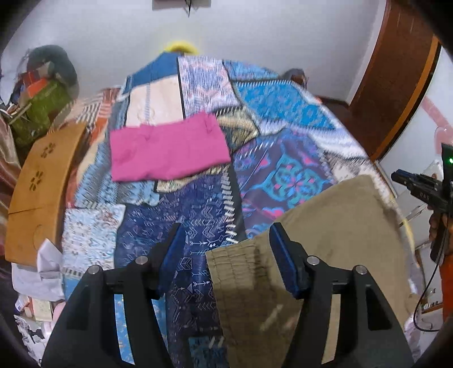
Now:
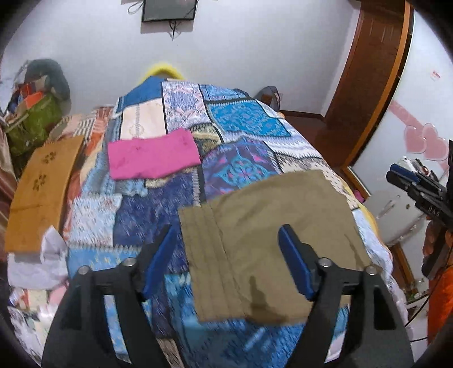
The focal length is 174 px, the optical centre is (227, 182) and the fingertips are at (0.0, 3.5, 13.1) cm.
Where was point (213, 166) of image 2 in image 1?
[250, 168]
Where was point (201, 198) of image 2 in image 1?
[237, 223]
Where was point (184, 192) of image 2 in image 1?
[211, 209]
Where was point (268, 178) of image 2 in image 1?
[324, 190]
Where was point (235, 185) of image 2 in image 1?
[283, 201]
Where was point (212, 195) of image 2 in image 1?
[252, 217]
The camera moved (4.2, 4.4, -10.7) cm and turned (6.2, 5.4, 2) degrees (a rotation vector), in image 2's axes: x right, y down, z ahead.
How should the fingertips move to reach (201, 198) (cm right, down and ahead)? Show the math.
In image 1: (237, 223)
Lens distortion: small
Corrected for the turn = (237, 223) rotated by (-6.2, -5.4, -2) degrees = (222, 243)
Shift in y = 243 − 198 = 45 px
Pixels from centre = 243 − 182 = 61 px
Depth = (focal length × move down − pixels from centre × move ahead) / shift = (174 × 4.4 − 61 × (-10.7)) / 45 = (765.6 − (-652.7)) / 45 = 1418.3 / 45 = 31.5 cm
Right of the camera = (x − centre x) × depth / focal length = (201 − 227) × 31.5 / 174 = -4.7 cm
Down from the camera = (y − centre y) × depth / focal length = (198 − 182) × 31.5 / 174 = 2.9 cm
From the fingertips = (right, down, depth) − fingertips = (-4.7, 2.9, 31.5) − (0.0, 3.5, 13.1) = (-4.7, -0.6, 18.4) cm
Would closing now pinch that exact spot? no
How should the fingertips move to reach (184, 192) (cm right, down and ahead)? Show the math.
In image 1: (211, 209)
Lens distortion: small
Corrected for the turn = (211, 209) rotated by (-6.2, -5.4, -2) degrees = (195, 230)
Shift in y = 230 − 192 = 38 px
Pixels from centre = 230 − 182 = 48 px
Depth = (focal length × move down − pixels from centre × move ahead) / shift = (174 × 4.4 − 48 × (-10.7)) / 38 = (765.6 − (-513.6)) / 38 = 1279.2 / 38 = 33.7 cm
Right of the camera ≈ -8.5 cm
Down from the camera ≈ 2.1 cm
From the fingertips = (right, down, depth) − fingertips = (-8.5, 2.1, 33.7) − (0.0, 3.5, 13.1) = (-8.5, -1.4, 20.6) cm
Would closing now pinch that exact spot? no
